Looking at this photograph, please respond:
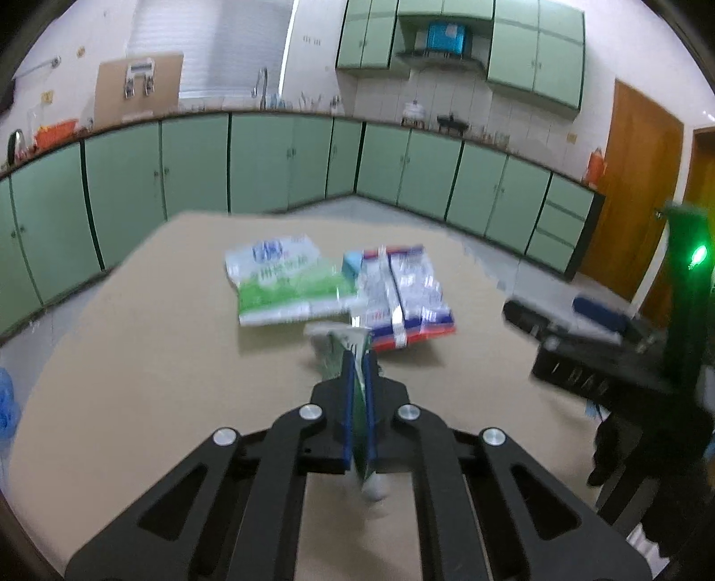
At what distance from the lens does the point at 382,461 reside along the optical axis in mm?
68

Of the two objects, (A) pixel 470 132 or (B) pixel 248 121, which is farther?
(A) pixel 470 132

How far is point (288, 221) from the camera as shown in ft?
1.538

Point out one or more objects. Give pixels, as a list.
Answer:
- crumpled green-and-white carton (340, 344)

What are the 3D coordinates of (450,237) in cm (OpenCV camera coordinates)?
(16.8, -10.3, 48.9)

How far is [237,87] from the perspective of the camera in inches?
59.50

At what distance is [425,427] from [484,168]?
2.174 meters

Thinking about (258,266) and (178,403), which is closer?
(178,403)

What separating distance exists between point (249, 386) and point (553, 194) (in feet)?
7.082

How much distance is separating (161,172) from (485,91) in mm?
2658

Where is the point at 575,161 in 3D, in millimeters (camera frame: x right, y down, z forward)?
(1922, -1179, 1668)

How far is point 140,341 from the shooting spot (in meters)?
0.197

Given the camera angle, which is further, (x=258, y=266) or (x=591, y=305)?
(x=258, y=266)

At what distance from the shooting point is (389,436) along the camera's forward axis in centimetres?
7.6

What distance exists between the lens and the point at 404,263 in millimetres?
280

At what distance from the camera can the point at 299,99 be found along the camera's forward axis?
2.030m

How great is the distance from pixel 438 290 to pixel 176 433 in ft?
0.815

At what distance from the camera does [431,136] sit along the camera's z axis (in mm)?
1909
